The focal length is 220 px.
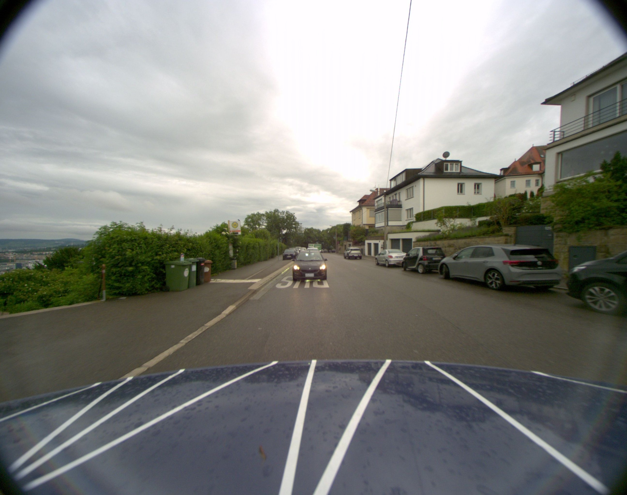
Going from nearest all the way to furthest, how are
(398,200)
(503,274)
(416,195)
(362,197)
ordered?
(503,274) → (416,195) → (398,200) → (362,197)

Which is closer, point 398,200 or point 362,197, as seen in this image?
point 398,200

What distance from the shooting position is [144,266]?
651cm

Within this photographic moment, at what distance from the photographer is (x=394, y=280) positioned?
1054 cm

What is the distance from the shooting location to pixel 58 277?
2236cm

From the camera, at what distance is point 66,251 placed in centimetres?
3561

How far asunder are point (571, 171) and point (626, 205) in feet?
28.9

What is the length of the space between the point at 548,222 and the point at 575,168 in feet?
28.8

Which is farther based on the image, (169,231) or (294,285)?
(294,285)

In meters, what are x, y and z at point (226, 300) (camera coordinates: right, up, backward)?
(-2.72, -1.54, -6.74)

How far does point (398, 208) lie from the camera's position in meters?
35.8

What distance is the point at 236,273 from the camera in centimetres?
1349

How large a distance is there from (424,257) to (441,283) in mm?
2778

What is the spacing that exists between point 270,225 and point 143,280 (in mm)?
59880

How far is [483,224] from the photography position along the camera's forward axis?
15797 mm

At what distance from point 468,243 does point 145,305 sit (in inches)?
672

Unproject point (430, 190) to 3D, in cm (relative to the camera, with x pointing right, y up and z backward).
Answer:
(1598, 821, -3047)

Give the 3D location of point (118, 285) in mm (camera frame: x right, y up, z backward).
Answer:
(-5508, -994, -6189)

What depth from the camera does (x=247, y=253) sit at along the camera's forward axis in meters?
18.0

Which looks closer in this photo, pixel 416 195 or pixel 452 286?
pixel 452 286

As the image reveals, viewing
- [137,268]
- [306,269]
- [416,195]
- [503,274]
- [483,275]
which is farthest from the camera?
[416,195]

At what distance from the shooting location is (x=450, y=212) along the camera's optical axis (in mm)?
21934

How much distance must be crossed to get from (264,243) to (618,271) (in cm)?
2427
